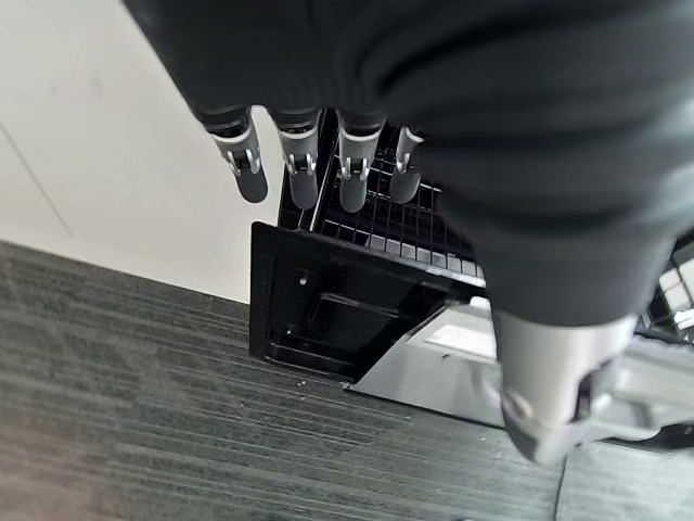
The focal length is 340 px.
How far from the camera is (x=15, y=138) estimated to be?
1.717 feet

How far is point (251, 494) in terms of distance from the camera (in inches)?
25.53

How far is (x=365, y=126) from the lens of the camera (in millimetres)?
125

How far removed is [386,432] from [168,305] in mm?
573

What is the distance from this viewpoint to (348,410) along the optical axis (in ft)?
2.529

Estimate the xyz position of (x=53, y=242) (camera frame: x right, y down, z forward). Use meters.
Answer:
(-0.675, -0.088, 0.763)

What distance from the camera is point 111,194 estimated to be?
589 millimetres

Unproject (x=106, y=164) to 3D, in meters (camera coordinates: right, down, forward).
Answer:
(-0.385, -0.182, 0.530)

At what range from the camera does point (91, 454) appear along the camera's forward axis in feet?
2.011

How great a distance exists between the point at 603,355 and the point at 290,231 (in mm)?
170

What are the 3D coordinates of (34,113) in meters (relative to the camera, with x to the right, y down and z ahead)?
(-0.454, -0.239, 0.476)

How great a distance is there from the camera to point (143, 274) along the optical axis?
2.627 feet

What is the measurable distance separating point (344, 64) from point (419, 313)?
0.198 metres

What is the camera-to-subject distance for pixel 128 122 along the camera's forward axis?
1.503 ft

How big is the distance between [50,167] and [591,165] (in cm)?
76.5

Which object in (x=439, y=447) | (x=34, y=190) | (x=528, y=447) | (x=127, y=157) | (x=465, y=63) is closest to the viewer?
(x=465, y=63)

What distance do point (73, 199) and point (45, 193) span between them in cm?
5.7

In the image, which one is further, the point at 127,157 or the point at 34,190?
the point at 34,190

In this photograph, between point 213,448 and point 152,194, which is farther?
point 213,448

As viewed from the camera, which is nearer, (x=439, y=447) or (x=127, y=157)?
(x=127, y=157)

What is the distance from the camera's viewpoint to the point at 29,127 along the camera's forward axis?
498 mm

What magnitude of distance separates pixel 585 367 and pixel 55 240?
3.247 feet

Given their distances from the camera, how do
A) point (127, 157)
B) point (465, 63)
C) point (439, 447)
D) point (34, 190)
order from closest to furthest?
point (465, 63) < point (127, 157) < point (34, 190) < point (439, 447)
